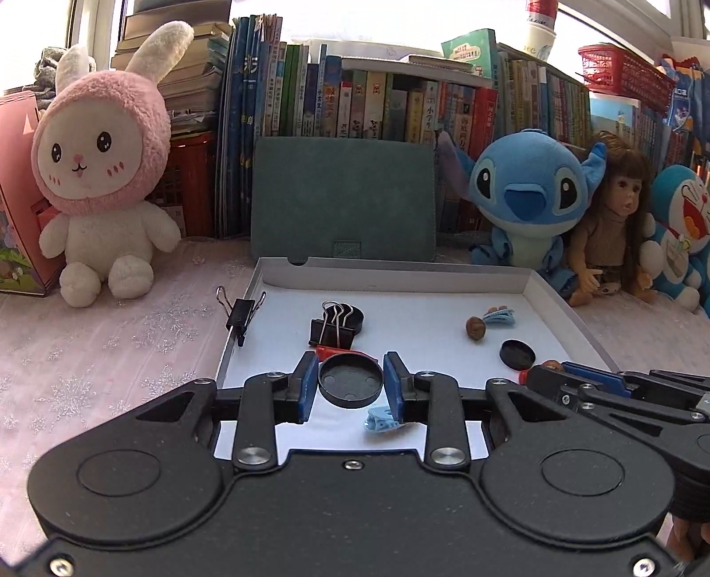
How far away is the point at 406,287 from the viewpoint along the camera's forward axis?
0.34m

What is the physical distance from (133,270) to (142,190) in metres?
0.08

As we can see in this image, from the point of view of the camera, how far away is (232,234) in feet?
1.38

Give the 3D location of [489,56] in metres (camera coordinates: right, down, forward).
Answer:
(0.193, -0.314, 0.361)

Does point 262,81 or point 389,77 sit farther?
point 389,77

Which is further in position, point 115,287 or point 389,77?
point 389,77

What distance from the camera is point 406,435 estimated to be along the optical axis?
0.19 m

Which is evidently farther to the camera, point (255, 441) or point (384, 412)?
point (384, 412)

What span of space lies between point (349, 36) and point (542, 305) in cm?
56.1

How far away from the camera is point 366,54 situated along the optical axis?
50.2 centimetres

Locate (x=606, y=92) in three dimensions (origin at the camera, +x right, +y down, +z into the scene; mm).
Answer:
(476, -351, 408)

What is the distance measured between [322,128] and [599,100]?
532mm

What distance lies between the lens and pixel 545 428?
6.3cm

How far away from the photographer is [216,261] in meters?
0.36

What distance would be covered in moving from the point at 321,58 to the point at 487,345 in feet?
1.23

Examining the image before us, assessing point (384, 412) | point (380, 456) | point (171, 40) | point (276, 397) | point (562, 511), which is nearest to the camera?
point (562, 511)

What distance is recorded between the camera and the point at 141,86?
0.744 feet

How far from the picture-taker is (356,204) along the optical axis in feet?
1.22

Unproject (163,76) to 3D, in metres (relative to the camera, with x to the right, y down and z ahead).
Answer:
(-0.200, -0.214, 0.258)

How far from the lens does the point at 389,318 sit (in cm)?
30.0

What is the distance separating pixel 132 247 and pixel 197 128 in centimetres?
15.4

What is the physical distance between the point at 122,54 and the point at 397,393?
0.51 m

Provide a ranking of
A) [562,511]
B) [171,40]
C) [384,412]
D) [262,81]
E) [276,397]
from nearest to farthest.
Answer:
[562,511] → [276,397] → [384,412] → [171,40] → [262,81]
